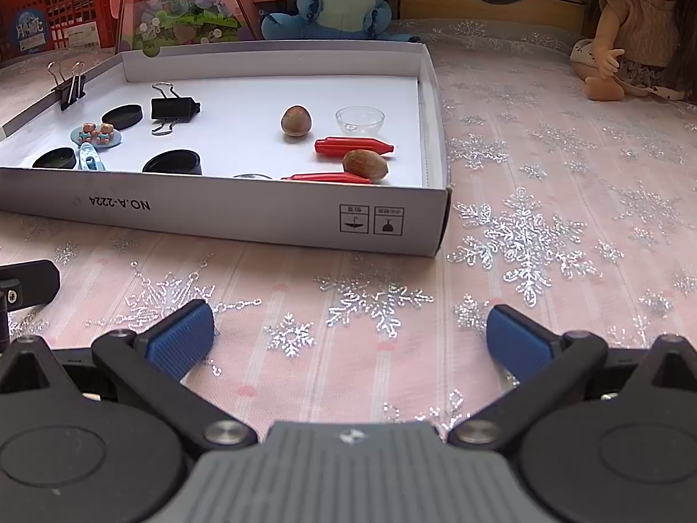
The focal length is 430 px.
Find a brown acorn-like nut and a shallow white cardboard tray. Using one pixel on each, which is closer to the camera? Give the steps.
Brown acorn-like nut: pixel (366, 164), depth ≈ 22.2 cm
Shallow white cardboard tray: pixel (244, 85), depth ≈ 35.0 cm
Compare the depths: 22.2 < 35.0
Closer to the camera: brown acorn-like nut
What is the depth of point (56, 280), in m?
0.156
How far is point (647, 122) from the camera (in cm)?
31.6
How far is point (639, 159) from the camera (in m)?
0.260
